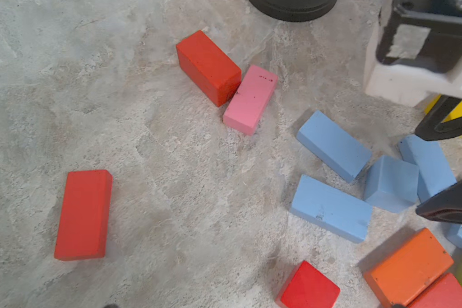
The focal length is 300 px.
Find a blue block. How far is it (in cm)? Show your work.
Location: (335, 147)
Edge pixels: (305, 123), (362, 169)
Size in pixels = sqrt((362 - 305)**2 + (169 - 123)**2) = 73 px
True size ~ 5.7 cm
Distance = focal length * true size / size in pixels = 300 * 5.7 / 73 = 23.4 cm
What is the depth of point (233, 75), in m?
0.256
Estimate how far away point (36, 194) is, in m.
0.233
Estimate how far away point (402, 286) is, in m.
0.207
